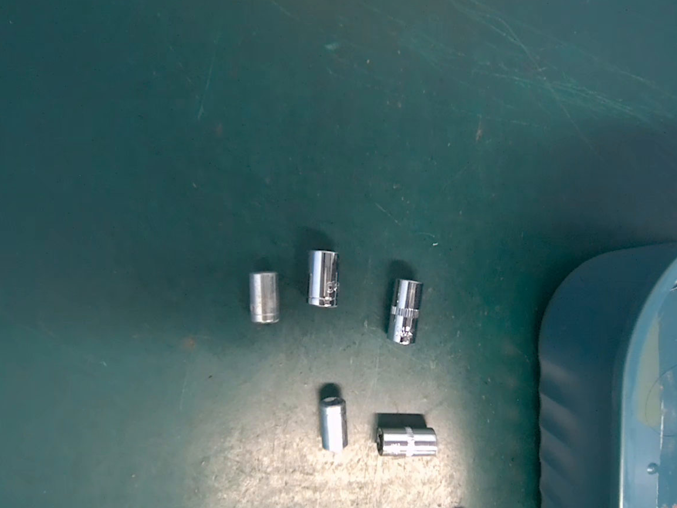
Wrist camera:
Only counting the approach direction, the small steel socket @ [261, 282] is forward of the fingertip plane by 7.3 cm.
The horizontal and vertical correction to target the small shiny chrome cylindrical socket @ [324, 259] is 1.7 cm left and 2.4 cm up.
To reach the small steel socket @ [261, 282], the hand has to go left.
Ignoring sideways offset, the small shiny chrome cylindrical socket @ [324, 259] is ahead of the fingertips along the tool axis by 7.8 cm.
